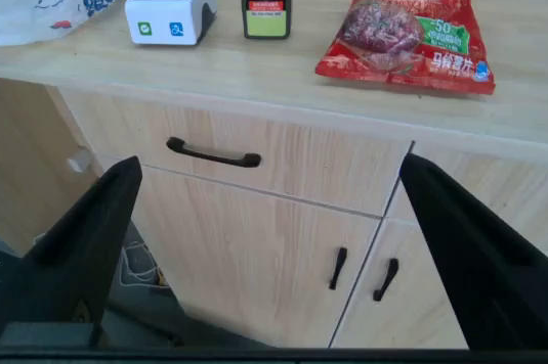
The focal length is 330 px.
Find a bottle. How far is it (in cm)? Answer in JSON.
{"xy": [266, 14], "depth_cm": 42.1}
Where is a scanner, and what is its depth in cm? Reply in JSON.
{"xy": [170, 16], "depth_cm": 41.5}
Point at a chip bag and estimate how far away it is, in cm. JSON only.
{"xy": [404, 39], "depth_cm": 32.8}
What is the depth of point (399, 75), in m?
0.32
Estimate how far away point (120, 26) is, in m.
0.51
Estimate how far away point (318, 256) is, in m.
0.50
